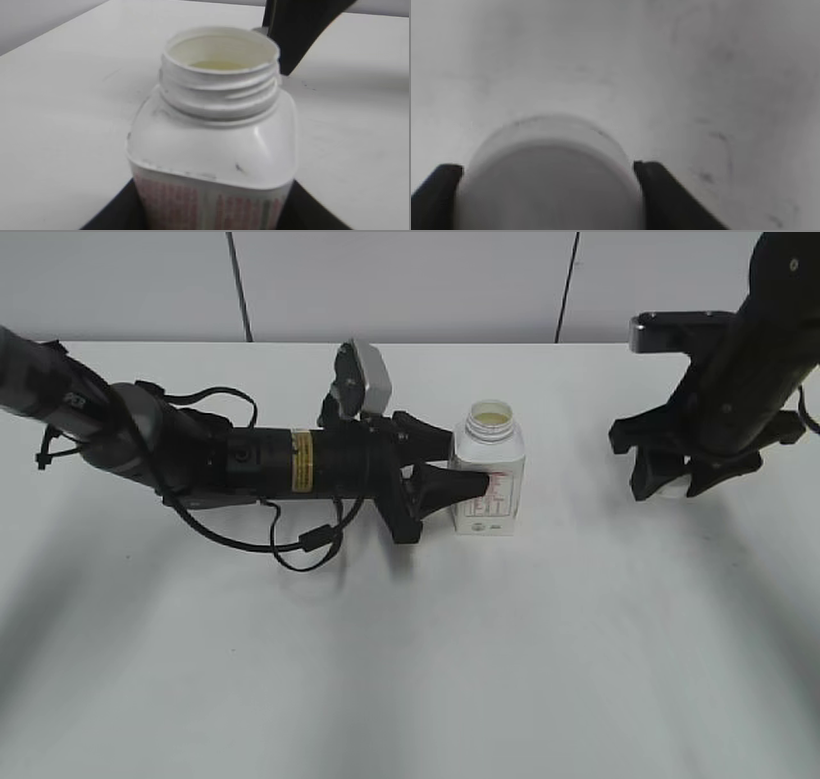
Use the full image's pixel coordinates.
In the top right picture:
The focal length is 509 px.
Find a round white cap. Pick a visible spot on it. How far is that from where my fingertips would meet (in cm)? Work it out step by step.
Where the fingertips would meet: pixel (549, 201), depth: about 12.1 cm
Round white cap: pixel (549, 228), depth: about 10.3 cm
Forward = object depth - fingertip depth = 10.3 - 12.1 = -1.8 cm
Right of the fingertips: about 0.0 cm
Down from the fingertips: about 0.1 cm
Distance = sqrt(forward^2 + right^2 + down^2) = sqrt((-1.8)^2 + 0.0^2 + 0.1^2) = 1.8 cm
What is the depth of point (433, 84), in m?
0.176
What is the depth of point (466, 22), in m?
0.172
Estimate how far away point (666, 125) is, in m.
0.176
